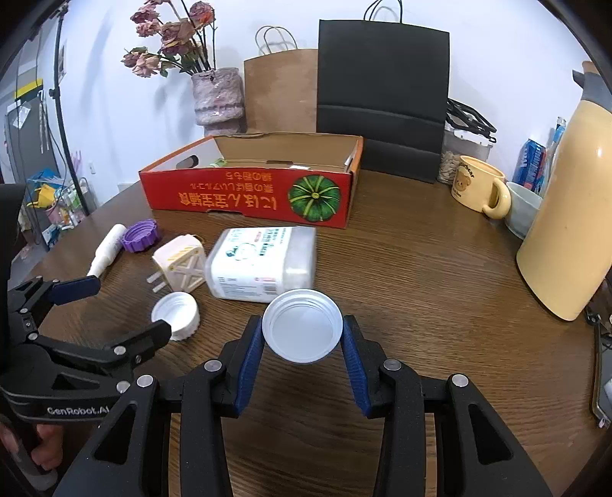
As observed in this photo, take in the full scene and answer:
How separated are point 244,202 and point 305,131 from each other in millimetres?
294

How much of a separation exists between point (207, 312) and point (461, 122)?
497mm

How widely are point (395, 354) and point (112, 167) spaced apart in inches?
57.69

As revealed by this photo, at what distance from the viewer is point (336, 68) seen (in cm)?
33.1

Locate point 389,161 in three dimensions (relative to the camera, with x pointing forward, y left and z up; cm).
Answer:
(40.8, -16.9, 19.0)

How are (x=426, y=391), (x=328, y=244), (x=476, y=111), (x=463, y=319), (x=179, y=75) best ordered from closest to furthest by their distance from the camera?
1. (x=426, y=391)
2. (x=463, y=319)
3. (x=328, y=244)
4. (x=476, y=111)
5. (x=179, y=75)

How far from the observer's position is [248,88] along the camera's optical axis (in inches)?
18.22

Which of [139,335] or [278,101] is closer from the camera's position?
[139,335]

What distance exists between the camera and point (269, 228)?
0.196 m

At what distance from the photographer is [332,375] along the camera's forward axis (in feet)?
0.467

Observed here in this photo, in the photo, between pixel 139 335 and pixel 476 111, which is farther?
pixel 476 111

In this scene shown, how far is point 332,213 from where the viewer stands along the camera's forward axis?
0.257 metres

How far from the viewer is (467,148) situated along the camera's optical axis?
1.087 ft

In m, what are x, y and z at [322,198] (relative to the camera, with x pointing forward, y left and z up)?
(0.248, -0.021, 0.065)

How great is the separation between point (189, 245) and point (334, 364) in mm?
152

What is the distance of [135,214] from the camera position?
327 mm

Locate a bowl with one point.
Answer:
(522, 208)

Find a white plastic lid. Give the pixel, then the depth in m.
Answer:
[302,325], 0.113 m

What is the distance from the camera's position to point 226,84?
42.3 centimetres
